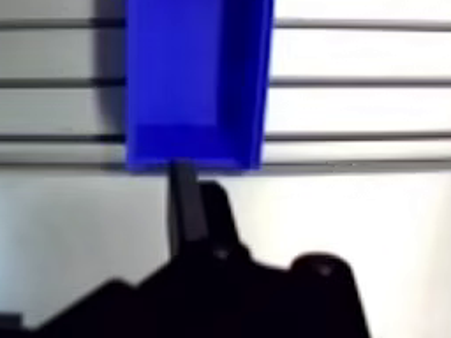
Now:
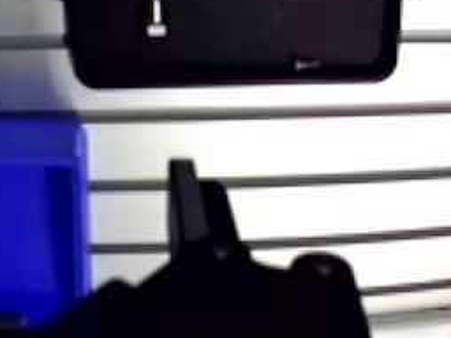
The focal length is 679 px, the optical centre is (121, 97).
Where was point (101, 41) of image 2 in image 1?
out of view
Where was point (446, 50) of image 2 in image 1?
out of view
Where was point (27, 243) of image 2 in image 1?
[196, 76]
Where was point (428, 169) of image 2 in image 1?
out of view
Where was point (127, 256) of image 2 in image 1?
[279, 89]
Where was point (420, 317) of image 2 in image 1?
out of view
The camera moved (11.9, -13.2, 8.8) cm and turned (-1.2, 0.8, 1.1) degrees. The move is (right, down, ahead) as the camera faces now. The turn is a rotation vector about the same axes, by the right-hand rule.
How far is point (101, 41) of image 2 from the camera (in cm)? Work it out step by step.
Same point in image 1: out of view, so can't triangulate
Estimated depth ~ 40.7 cm
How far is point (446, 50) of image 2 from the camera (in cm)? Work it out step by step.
Same point in image 1: out of view, so can't triangulate
Estimated depth ~ 40.7 cm
